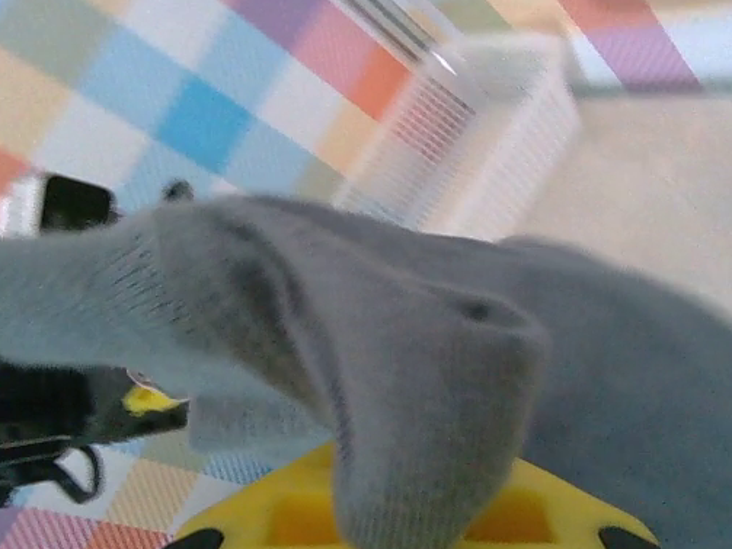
The basket at pixel 478,139 — depth? Answer: Approx. 29.0 inches
is the t-shirt at pixel 421,379 behind the surface at 675,16 depth-wise Answer: No
Give me the depth of the surface at 719,187. Answer: Approx. 17.8 inches
